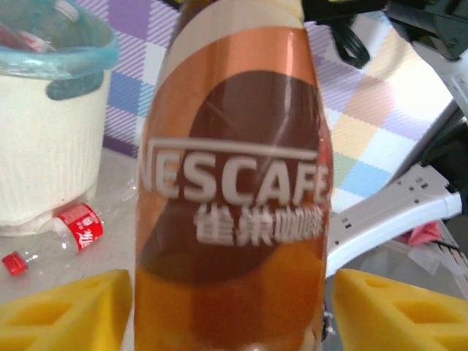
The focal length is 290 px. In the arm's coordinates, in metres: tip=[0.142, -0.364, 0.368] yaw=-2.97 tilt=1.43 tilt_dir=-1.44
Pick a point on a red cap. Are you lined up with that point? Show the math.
Red cap: at (15, 265)
Where the gripper would land if lowered straight down: (232, 285)
Gap right in the picture ≈ -0.211 m
Gap up in the picture ≈ 0.195 m
Picture right, in the arm's axes = (cos(yaw), sin(yaw)) = (cos(-2.97), sin(-2.97)) = (-0.985, -0.171)
Picture up, in the arm's axes = (-sin(yaw), cos(yaw)) = (0.171, -0.985)
Move = gap right × picture right + gap up × picture up = -0.211 × (-0.985, -0.171) + 0.195 × (0.171, -0.985) = (0.241, -0.156) m
Target = tip + move = (0.142, -0.364) + (0.241, -0.156) = (0.383, -0.520) m
Length of the move = √(0.241² + (-0.156)²) = 0.287 m
Lined up (within 0.02 m)? 0.287 ≥ 0.02, so no
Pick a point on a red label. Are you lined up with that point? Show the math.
Red label: at (82, 221)
Where the gripper would land if lowered straight down: (232, 285)
Gap right in the picture ≈ -0.153 m
Gap up in the picture ≈ 0.268 m
Picture right, in the arm's axes = (cos(yaw), sin(yaw)) = (cos(-2.97), sin(-2.97)) = (-0.985, -0.171)
Picture up, in the arm's axes = (-sin(yaw), cos(yaw)) = (0.171, -0.985)
Move = gap right × picture right + gap up × picture up = -0.153 × (-0.985, -0.171) + 0.268 × (0.171, -0.985) = (0.197, -0.238) m
Target = tip + move = (0.142, -0.364) + (0.197, -0.238) = (0.339, -0.602) m
Length of the move = √(0.197² + (-0.238)²) = 0.309 m
Lined up (within 0.02 m)? 0.309 ≥ 0.02, so no
